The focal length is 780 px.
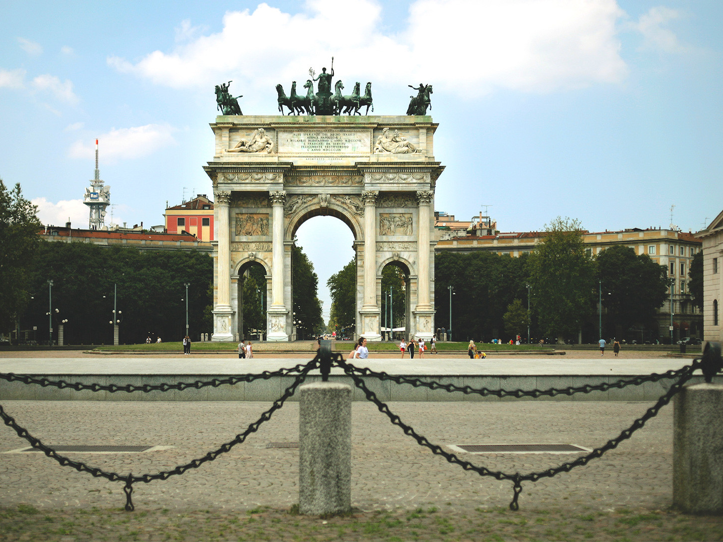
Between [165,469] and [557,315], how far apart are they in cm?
7512

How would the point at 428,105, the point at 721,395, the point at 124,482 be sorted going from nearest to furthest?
the point at 721,395
the point at 124,482
the point at 428,105

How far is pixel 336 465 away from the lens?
7.04 m

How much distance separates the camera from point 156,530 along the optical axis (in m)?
6.57

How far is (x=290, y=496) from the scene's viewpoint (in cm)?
795

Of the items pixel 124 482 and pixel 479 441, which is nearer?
pixel 124 482

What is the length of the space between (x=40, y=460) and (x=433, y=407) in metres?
9.92

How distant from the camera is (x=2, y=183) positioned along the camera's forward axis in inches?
2435

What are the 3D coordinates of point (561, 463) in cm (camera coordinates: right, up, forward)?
(251, -243, 991)

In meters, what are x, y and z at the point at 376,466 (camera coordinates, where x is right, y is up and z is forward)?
(0.19, -2.44, 9.69)

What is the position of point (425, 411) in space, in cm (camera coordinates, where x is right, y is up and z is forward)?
(137, -302, 1682)

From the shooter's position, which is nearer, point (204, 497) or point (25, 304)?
point (204, 497)

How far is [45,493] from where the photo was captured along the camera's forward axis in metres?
8.02

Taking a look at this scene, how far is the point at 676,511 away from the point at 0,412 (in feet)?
21.1

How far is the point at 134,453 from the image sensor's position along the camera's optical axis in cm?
1045

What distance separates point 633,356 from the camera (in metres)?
50.9

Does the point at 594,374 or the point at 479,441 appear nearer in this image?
the point at 479,441

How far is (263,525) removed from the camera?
677 centimetres

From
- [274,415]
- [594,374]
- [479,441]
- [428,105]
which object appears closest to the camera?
[479,441]

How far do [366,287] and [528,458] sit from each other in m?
50.2

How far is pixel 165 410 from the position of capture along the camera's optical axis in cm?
1667

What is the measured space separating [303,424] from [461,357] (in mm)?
38024

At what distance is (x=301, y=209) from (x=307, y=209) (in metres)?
0.48
